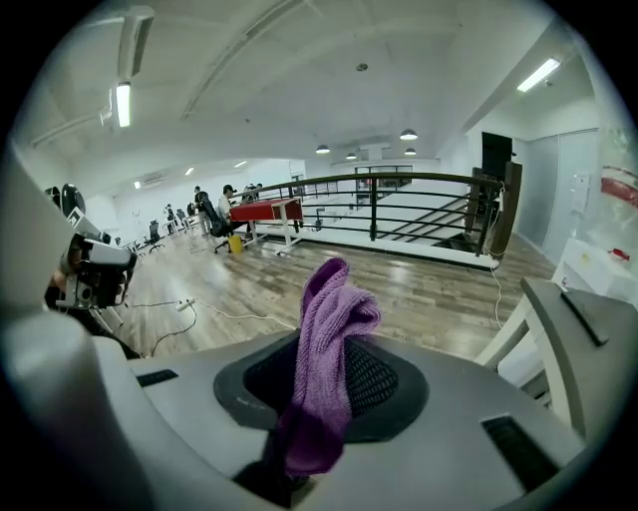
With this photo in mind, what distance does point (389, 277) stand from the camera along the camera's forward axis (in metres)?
1.465

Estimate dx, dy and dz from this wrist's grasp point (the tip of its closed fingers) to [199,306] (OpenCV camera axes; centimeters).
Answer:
(-129.8, 47.5, 119.4)

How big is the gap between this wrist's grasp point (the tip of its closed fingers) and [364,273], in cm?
154.7

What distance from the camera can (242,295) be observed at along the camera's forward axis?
1.441 meters

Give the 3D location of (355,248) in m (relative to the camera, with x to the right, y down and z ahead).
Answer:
(0.476, -0.134, 2.131)

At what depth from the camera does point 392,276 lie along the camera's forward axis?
1.469 m

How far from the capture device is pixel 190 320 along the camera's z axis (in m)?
1.123

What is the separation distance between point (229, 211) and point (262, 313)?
6.730 ft

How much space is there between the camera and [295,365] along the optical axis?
0.090 m

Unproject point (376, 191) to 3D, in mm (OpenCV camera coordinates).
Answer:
(673, -826, 1729)

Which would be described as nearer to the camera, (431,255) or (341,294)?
(341,294)

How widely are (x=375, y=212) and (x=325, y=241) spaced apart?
88.0 cm

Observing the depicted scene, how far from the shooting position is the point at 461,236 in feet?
7.760

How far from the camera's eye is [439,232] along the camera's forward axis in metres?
2.628

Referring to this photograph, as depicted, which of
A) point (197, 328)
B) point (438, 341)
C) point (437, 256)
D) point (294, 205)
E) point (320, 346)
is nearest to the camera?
point (320, 346)

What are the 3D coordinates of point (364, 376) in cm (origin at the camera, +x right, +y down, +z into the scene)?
(2.4, 6.9, 7.2)

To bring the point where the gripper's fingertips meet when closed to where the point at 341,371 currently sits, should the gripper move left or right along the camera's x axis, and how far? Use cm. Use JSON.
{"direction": "right", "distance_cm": 2.0}

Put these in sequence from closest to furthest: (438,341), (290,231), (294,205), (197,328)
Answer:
1. (438,341)
2. (197,328)
3. (294,205)
4. (290,231)

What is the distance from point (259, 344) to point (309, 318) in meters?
0.037

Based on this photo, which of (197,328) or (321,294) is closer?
(321,294)

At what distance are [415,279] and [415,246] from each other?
0.691 meters

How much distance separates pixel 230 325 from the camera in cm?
109.1

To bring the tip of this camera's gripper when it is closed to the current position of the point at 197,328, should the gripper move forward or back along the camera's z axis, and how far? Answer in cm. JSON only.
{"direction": "forward", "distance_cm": 93.7}

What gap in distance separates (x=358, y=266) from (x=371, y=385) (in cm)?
169.2

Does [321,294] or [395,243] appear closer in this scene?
[321,294]

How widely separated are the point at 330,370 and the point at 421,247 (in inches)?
85.88

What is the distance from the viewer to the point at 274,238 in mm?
2979
